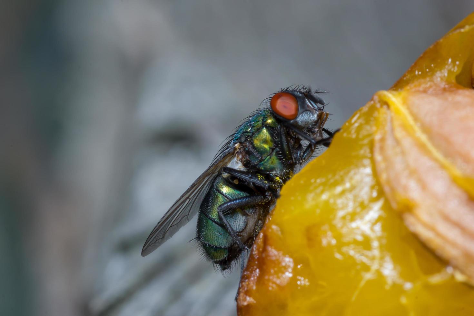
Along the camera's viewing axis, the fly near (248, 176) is 1.2 inches out.
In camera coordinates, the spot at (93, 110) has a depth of 1.6 inches.
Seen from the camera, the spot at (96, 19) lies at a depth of 1.6 inches.
